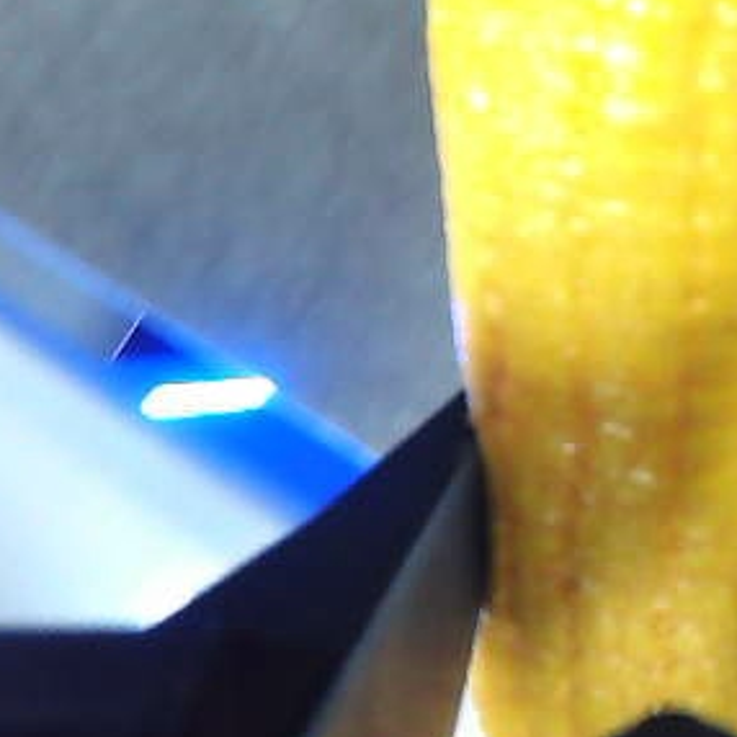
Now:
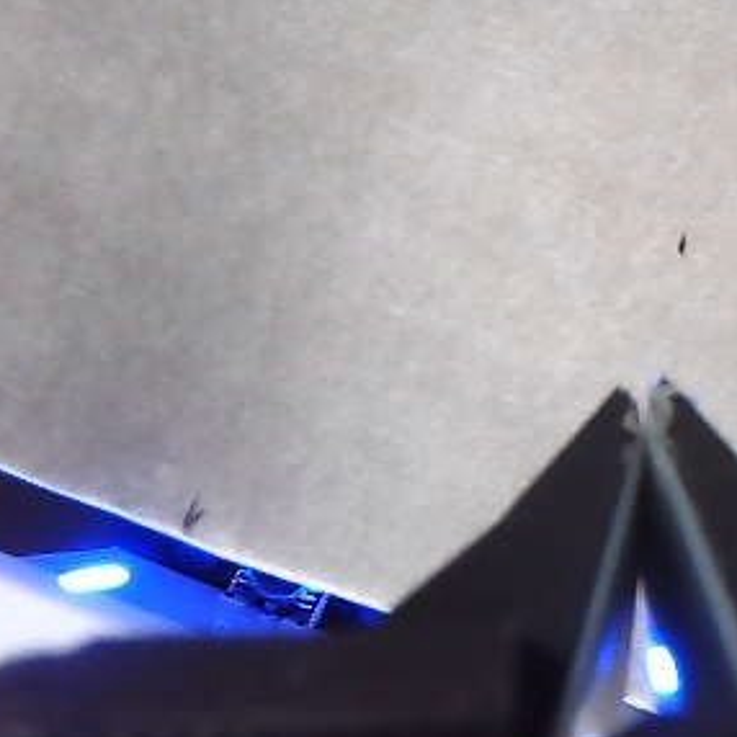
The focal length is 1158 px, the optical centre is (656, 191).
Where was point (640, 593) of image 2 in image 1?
on the gripper
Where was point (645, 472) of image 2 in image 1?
on the gripper
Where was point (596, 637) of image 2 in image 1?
on the gripper
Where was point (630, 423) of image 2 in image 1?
on the gripper
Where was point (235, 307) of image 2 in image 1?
hidden
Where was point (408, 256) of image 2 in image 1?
hidden
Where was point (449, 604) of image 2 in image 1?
on the gripper
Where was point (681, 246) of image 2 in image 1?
out of view
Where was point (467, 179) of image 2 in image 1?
out of view
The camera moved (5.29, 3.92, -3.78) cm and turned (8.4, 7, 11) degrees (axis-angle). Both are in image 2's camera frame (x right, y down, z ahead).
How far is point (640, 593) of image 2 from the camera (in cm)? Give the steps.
Match in image 1: it moves with the camera, so can't triangulate
Depth by eye ≈ 12.0 cm
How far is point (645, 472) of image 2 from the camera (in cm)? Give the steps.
Match in image 1: it moves with the camera, so can't triangulate
Depth by eye ≈ 10.8 cm
